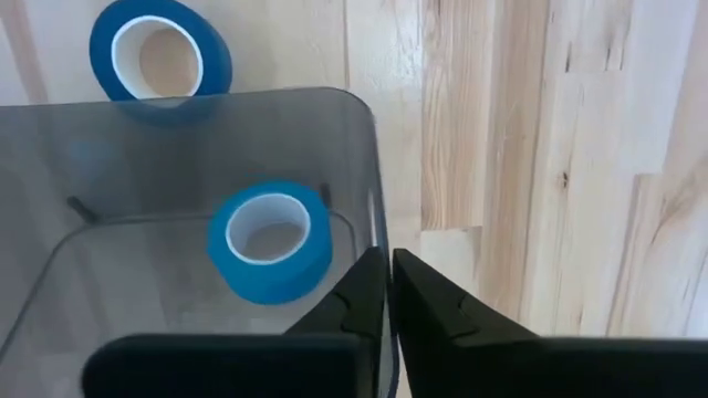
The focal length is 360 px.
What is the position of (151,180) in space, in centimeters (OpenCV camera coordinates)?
(-12.1, -1.2, 21.4)

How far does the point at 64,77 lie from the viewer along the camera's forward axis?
0.196m

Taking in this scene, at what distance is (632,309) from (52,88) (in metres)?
0.425

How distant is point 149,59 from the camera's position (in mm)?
198

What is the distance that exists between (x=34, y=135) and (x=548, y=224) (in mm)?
326

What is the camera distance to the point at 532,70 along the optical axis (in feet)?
0.732

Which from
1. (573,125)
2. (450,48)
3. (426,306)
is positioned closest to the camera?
(426,306)

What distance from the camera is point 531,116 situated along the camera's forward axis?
0.232 meters

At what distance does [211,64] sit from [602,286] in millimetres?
312

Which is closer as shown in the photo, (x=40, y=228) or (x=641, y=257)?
(x=40, y=228)

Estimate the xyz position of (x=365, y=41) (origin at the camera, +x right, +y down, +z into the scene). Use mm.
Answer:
(6, -92, 208)

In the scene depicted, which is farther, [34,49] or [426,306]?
[34,49]

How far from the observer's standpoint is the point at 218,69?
7.34 inches

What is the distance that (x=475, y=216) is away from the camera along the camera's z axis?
24.8 centimetres

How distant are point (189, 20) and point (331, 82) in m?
0.079

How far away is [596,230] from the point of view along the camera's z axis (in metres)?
0.262

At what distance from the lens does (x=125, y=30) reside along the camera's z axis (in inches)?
6.84
